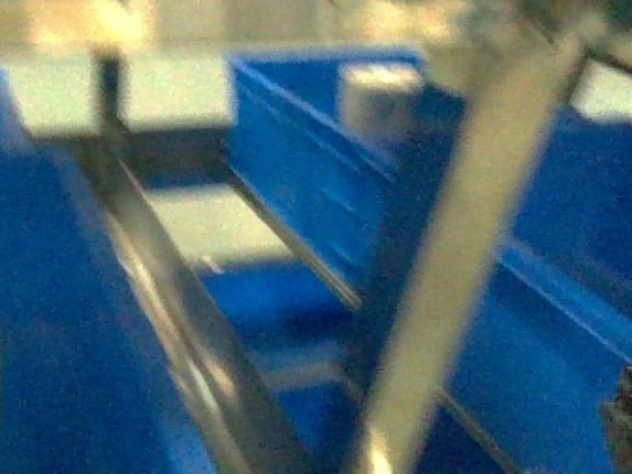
**Question:** Let me check the distance from the rack at x=456, y=273 to the point at x=271, y=459. Measure in centimeters.
**Answer:** Somewhere around 30.8 centimetres.

**Question:** Please tell me whether the point at x=260, y=94 or the point at x=444, y=196 is farther from the camera.
**Answer:** Looks like the point at x=260, y=94.

**Question:** the depth at the point at x=456, y=294? Measure in centimeters.
**Answer:** It's 32.7 centimetres away.

**Question:** how far is the point at x=444, y=196 from the point at x=140, y=322 in real life
Measure in centimeters.
**Answer:** Straight line: 20.3 centimetres.

**Question:** Please give distance of the point at x=456, y=294 from the point at x=260, y=94. Measure in centimeters.
**Answer:** approx 77.2 centimetres

**Question:** depth from camera for the rack at x=456, y=273
Measure in centimeters.
**Answer:** Approximately 32.3 centimetres.

